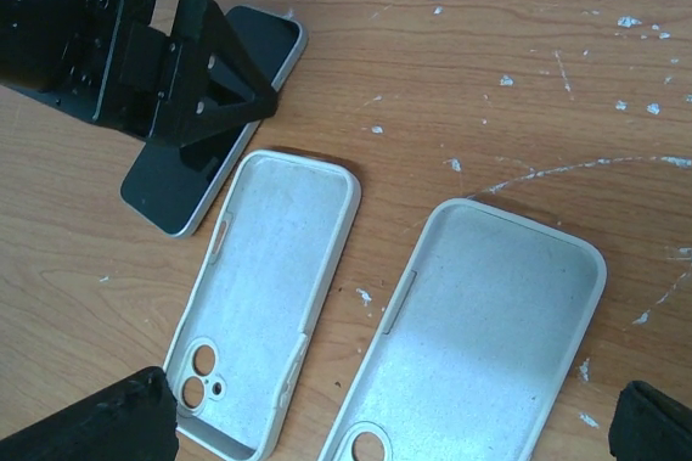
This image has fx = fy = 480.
Operator: In a left-right mirrored copy of this photo, which side shows the phone at 172,185, right or left?
Robot: right
Operator: If the photo were mistakenly rotated 180 degrees and then flipped left-to-right, which side of centre would the phone at 172,185 be on, right or left?
Robot: left
